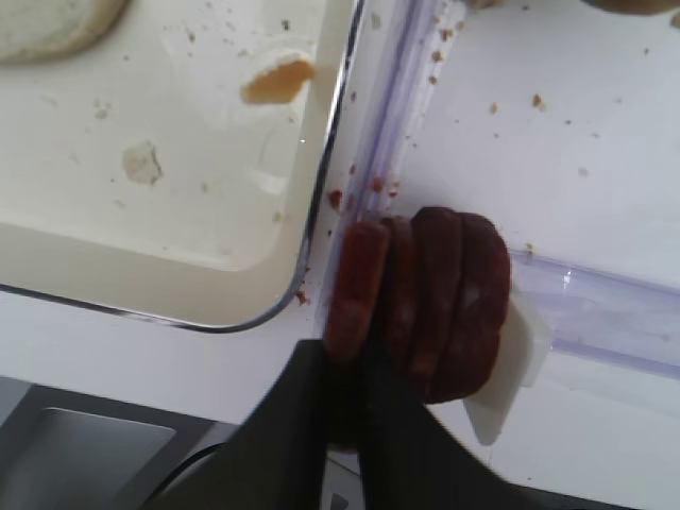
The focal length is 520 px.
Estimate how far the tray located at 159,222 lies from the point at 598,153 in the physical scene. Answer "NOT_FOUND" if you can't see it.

About 14.8 cm

